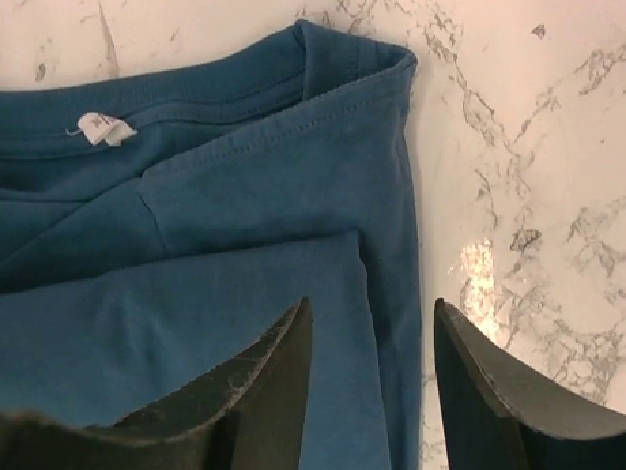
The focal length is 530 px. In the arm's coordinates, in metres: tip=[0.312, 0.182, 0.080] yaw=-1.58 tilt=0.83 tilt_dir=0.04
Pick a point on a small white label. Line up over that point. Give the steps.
Small white label: at (98, 127)
Where the gripper would land: (379, 292)
Error right in the image ≈ -0.102 m
Error up in the image ≈ 0.061 m
Image right, in the arm's axes = (cos(yaw), sin(yaw)) = (cos(-1.58), sin(-1.58)) = (-0.009, -1.000)
Image up, in the arm's axes = (-sin(yaw), cos(yaw)) = (1.000, -0.009)
Move = error right × image right + error up × image up = -0.102 × (-0.009, -1.000) + 0.061 × (1.000, -0.009) = (0.062, 0.101) m
Target = tip + move = (0.312, 0.182) + (0.062, 0.101) = (0.374, 0.283) m
Distance to move = √(0.062² + 0.101²) = 0.119 m
Lined up already (within 0.02 m)? 0.119 ≥ 0.02, so no
